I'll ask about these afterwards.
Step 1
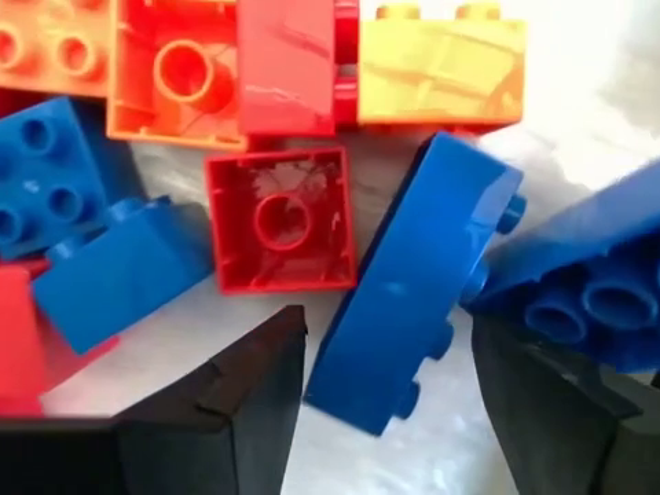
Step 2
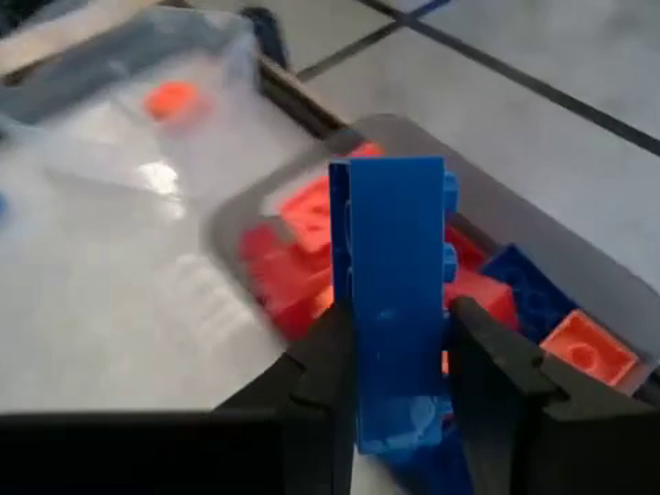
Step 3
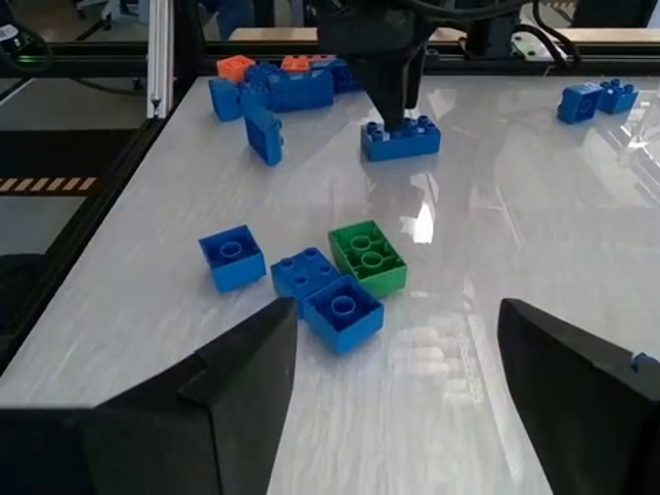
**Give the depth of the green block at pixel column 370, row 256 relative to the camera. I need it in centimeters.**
27.0 cm

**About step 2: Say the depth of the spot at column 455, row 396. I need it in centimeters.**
9.0 cm

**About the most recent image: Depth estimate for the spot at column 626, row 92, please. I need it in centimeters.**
43.4 cm

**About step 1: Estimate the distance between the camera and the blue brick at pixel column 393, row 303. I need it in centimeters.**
9.2 cm

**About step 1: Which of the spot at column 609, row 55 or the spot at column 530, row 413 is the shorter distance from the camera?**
The spot at column 530, row 413

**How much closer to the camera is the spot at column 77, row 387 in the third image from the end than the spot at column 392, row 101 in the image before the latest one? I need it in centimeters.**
143.9 cm

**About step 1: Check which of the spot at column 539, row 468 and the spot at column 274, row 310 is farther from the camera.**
The spot at column 274, row 310

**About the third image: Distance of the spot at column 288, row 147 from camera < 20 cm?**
No

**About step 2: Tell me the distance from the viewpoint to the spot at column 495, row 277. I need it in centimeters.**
23.4 cm

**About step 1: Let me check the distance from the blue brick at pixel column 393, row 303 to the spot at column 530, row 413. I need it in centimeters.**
3.3 cm

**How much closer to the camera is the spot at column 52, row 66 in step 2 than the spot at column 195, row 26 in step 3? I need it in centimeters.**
9.6 cm

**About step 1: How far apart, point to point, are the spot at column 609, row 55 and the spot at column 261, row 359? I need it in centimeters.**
11.0 cm

